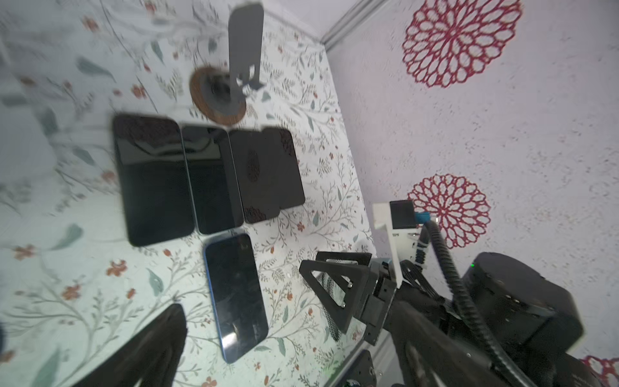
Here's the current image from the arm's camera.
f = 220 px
Where's the black corrugated hose at pixel (506,366) relative to the claw, left or right? Answer in a sentence. It's right for the black corrugated hose at pixel (506,366).
Where's the black phone at pixel (211,172) relative to the claw, left or right? Answer in a sentence. It's left for the black phone at pixel (211,172).
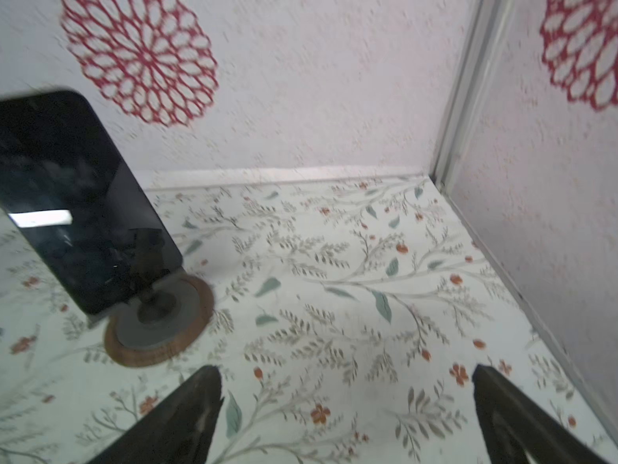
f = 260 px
Where's the black phone at pixel (49,165) relative to the claw, left or right? Answer in a sentence. It's left for the black phone at pixel (49,165).
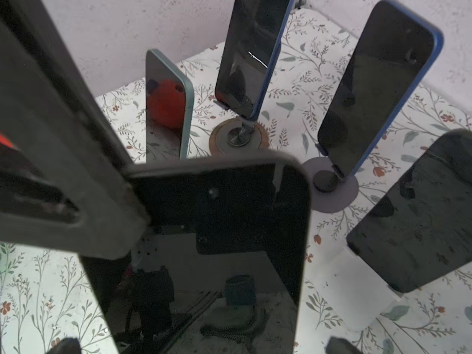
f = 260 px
Where's the dark phone at pixel (469,199) relative to the claw, left or right? Answer in a sentence. It's right for the dark phone at pixel (469,199).
